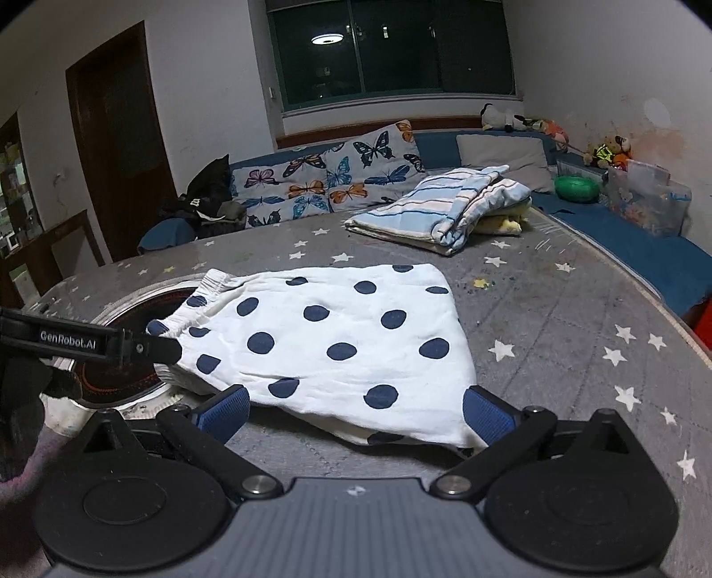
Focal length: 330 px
For my depth test, please say which of the spot at pixel (94, 198) and the spot at pixel (423, 427) is the farther object. Answer in a sentence.
=> Looking at the spot at pixel (94, 198) and the spot at pixel (423, 427), the one further back is the spot at pixel (94, 198).
how far away is the spot at pixel (301, 204) from the camera in this shot
(in feet) A rough figure will do. Answer in a sentence.
=> Seen from the camera, the spot at pixel (301, 204) lies at a depth of 6 ft.
How far does the camera sit from the spot at pixel (305, 154), in feet? A rough figure will do. Answer in a sentence.
=> The distance from the camera to the spot at pixel (305, 154) is 6 ft.
Tell me if the spot at pixel (391, 302) is farther away than the spot at pixel (390, 65). Write 1 for yes and 0 for no.
=> 0
Tell me the distance between the spot at pixel (423, 427) and the spot at pixel (390, 65). (in feet) A rough figure will do. Answer in a sentence.
=> The segment joining the spot at pixel (423, 427) and the spot at pixel (390, 65) has a length of 10 ft.
Tell me the distance from the viewpoint to the spot at pixel (455, 44). (in feet) A rough figure will do. Answer in a sentence.
=> The estimated depth of the spot at pixel (455, 44) from the camera is 7 ft.
How far does the spot at pixel (391, 302) sit from the spot at pixel (455, 44), in feet? A rough figure will do. Answer in a sentence.
=> The vector from the spot at pixel (455, 44) to the spot at pixel (391, 302) has a length of 10 ft.
